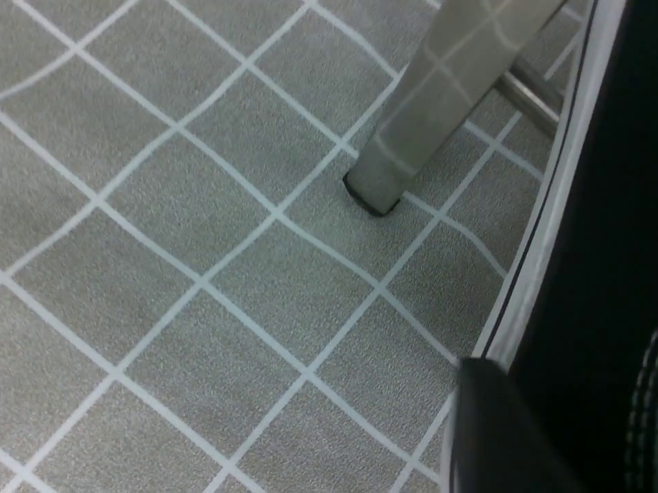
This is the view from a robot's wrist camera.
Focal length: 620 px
Input: In the actual world, the spot at pixel (508, 435) is how far from the spot at pixel (434, 73), in inches?
Output: 4.3
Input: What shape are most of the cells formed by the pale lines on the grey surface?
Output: Most of the cells are roughly square.
Input: how far away is the spot at pixel (508, 435) from the camera in this shot
In inches, please.
Output: 3.5
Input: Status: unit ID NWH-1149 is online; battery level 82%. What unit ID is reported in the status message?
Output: NWH-1149
Input: I'm wondering how far the shelf leg at (423, 123) is from the spot at pixel (136, 316). In inches, please.
Output: 4.3
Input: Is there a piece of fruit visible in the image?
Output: No, there is no fruit visible in the image.
Input: What is the distance between the camera and the shelf leg at (423, 123), in inches?
Output: 7.3
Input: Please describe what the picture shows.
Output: The picture shows a grey surface marked with a grid of pale lines, a shiny metallic post resting on it, and a dark object with a light edge along the right side.
